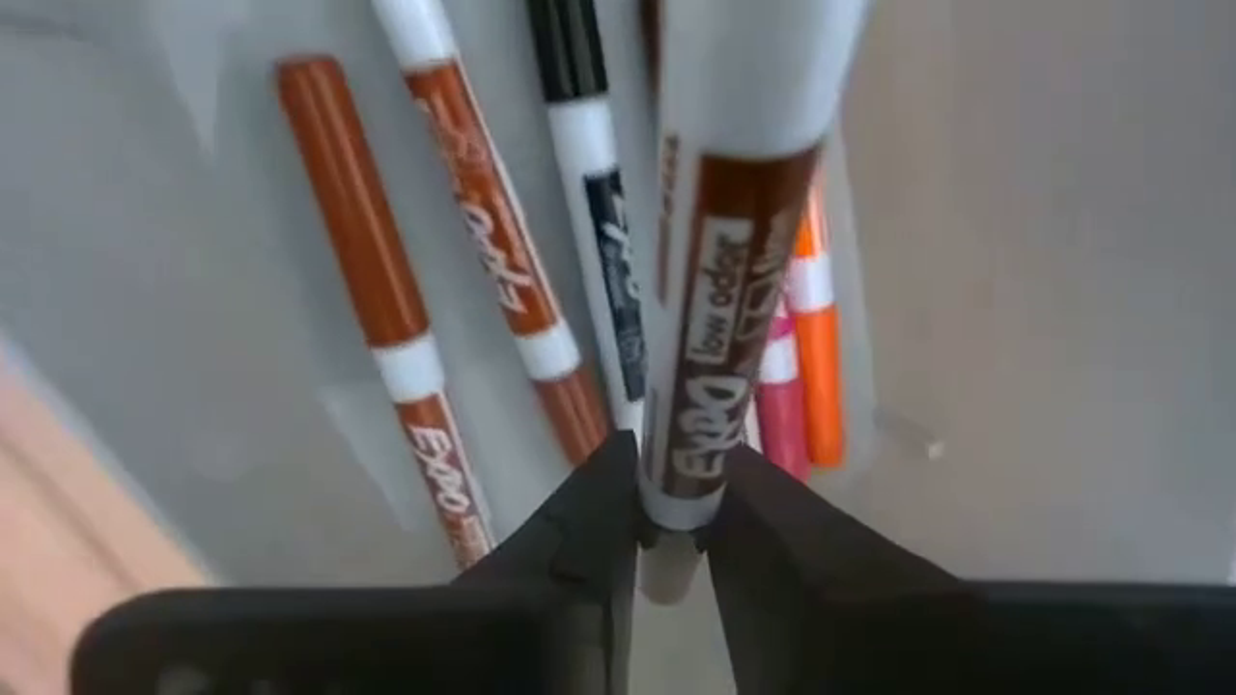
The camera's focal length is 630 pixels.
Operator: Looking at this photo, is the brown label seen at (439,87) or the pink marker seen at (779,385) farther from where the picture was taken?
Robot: the pink marker
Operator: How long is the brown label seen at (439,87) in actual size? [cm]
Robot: 4.7 centimeters
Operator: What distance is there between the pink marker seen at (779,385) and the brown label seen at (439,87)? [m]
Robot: 0.096 meters
